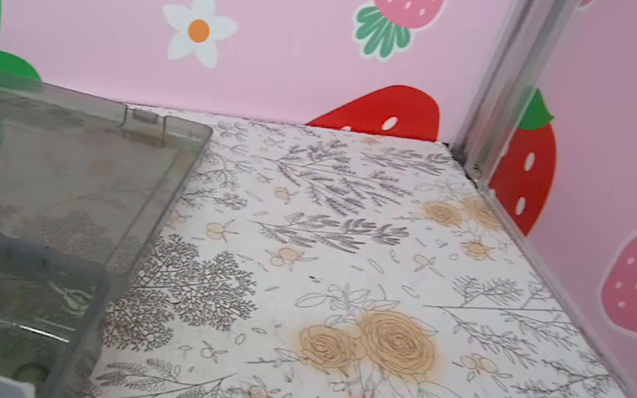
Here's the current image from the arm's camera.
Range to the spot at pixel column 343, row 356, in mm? Around 277 mm.
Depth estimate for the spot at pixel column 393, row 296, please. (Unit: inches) The spot at pixel column 393, row 296 sits about 12.8 in away.
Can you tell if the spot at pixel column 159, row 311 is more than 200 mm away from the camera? Yes
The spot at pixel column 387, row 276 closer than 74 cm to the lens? Yes
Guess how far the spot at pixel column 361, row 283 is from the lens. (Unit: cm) I'd say 32.6 cm.
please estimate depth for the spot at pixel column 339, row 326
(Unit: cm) 29.2 cm, roughly.
